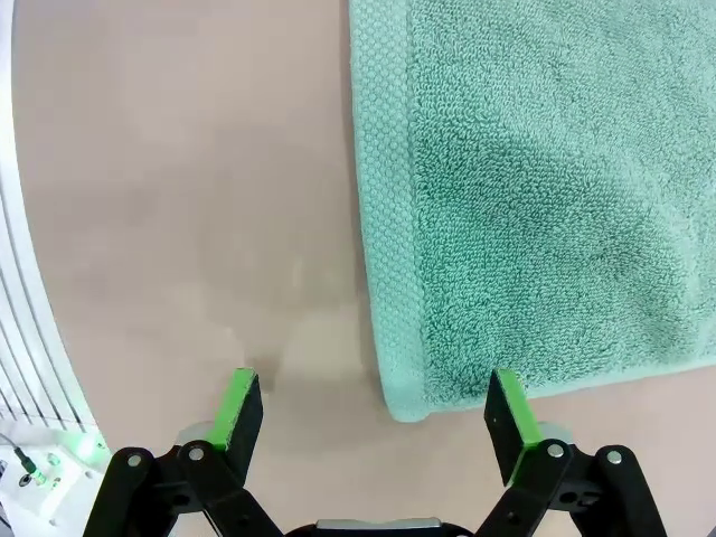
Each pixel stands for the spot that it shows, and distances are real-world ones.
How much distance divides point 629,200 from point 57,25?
0.722ft

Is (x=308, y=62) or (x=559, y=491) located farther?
(x=308, y=62)

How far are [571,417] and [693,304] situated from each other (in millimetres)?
83

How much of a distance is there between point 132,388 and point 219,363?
46 mm

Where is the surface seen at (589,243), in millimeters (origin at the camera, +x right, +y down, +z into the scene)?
(85, -12, 133)

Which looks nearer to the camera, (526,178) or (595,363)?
(526,178)

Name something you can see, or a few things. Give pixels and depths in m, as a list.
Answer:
- towel (537, 190): 0.125 m

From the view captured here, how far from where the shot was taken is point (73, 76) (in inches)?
4.01

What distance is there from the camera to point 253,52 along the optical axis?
0.347 ft

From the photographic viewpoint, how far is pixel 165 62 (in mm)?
104

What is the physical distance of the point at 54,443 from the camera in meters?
0.327

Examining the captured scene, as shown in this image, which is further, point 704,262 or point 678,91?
point 704,262

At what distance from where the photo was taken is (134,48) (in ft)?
0.332

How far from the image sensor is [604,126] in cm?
11.7

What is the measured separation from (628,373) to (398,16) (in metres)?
0.178

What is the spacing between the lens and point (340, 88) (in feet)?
0.367

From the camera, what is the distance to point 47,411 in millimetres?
330

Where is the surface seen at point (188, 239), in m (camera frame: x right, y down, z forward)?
(-0.057, -0.012, 0.127)
